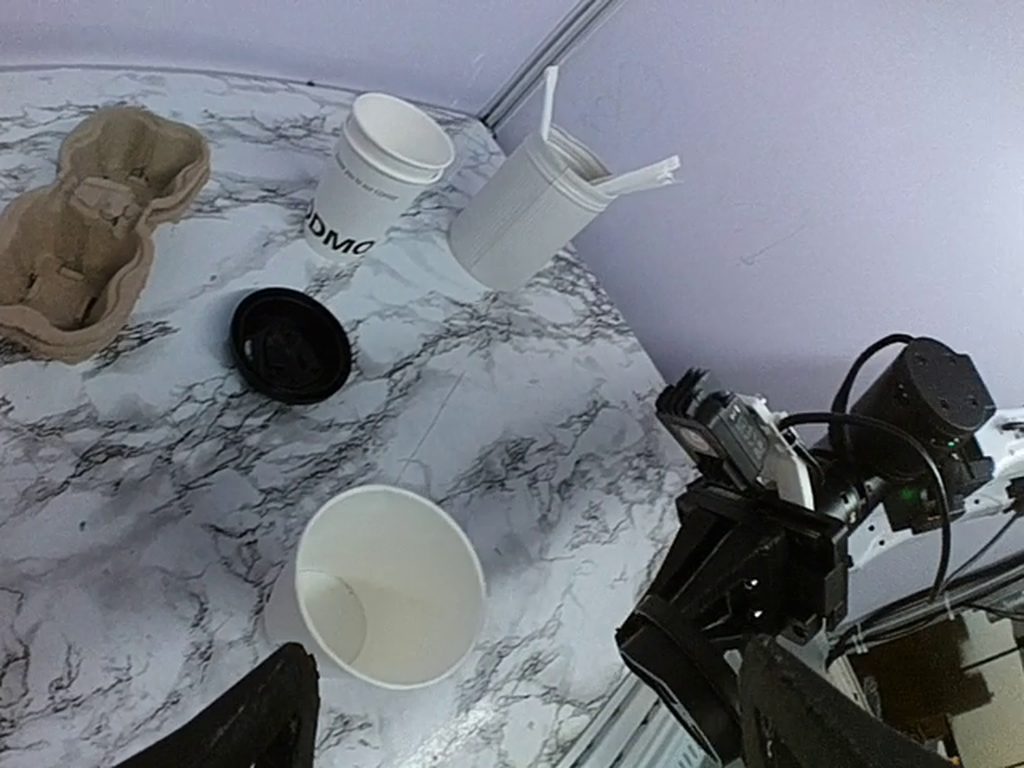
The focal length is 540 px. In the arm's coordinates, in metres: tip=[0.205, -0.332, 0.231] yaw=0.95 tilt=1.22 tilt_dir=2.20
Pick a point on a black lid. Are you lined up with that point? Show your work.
Black lid: at (290, 344)
Spot straight below the gripper: (257, 704)
Offset right in the image ≈ -0.031 m (measured parallel to the ground, though from here the point appears right of the landing spot)
Offset up in the image ≈ 0.236 m
Image right, in the arm's axes = (cos(yaw), sin(yaw)) = (cos(0.95), sin(0.95)) = (0.582, 0.813)
Image up, in the arm's axes = (-sin(yaw), cos(yaw)) = (-0.813, 0.582)
Move = offset right * image right + offset up * image up = -0.031 * (0.582, 0.813) + 0.236 * (-0.813, 0.582) = (-0.210, 0.112) m
Target = tip + move = (0.205, -0.332) + (-0.210, 0.112) = (-0.005, -0.220) m
Length of the move = sqrt((-0.210)^2 + 0.112^2) = 0.238 m
Lined up (within 0.02 m)? 0.238 >= 0.02, so no
